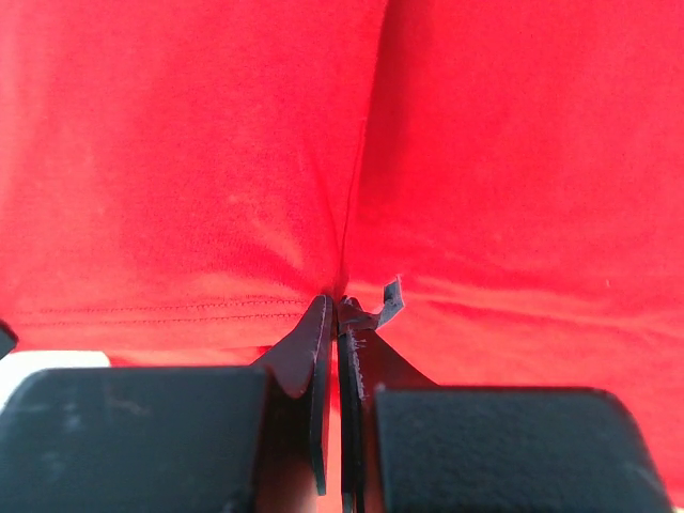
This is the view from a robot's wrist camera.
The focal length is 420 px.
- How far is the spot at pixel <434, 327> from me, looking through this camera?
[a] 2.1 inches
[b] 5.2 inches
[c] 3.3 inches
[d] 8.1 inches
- [d]
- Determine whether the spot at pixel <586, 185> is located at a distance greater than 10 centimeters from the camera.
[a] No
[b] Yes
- [b]
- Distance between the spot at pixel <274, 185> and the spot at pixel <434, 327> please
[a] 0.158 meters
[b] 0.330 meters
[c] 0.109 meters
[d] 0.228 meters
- [c]
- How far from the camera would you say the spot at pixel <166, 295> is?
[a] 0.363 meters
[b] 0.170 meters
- [b]
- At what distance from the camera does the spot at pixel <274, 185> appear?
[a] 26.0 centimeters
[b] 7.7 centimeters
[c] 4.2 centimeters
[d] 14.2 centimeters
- [d]
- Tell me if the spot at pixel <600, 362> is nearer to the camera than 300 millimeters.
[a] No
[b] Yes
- [b]
